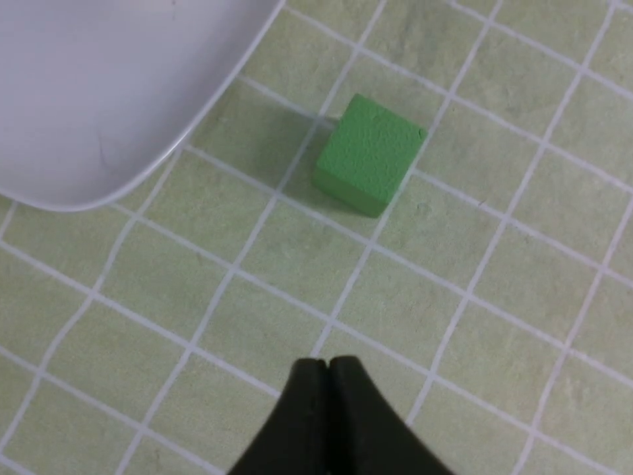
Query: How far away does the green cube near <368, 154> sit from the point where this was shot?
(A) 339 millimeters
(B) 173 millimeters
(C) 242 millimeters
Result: (C) 242 millimeters
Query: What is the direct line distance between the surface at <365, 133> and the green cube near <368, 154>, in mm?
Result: 9 millimeters
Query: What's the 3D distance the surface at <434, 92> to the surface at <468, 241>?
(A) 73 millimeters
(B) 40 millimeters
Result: (A) 73 millimeters
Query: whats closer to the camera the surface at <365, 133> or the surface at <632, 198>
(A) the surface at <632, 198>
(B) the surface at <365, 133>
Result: (B) the surface at <365, 133>
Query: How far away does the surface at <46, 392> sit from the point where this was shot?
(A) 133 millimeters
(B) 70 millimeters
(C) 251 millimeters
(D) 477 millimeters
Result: (C) 251 millimeters
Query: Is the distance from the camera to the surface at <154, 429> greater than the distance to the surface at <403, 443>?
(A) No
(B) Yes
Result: (B) Yes
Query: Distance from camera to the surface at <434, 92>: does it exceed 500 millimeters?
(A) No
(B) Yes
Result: (A) No
